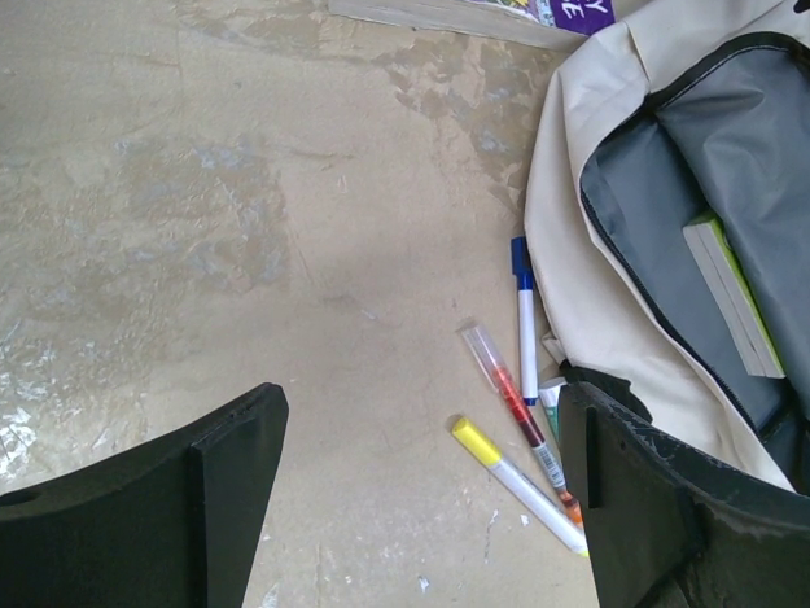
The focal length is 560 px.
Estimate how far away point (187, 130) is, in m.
0.276
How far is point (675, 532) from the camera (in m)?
0.078
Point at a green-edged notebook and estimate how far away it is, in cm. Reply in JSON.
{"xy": [730, 298], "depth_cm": 40.3}
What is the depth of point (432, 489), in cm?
31.2
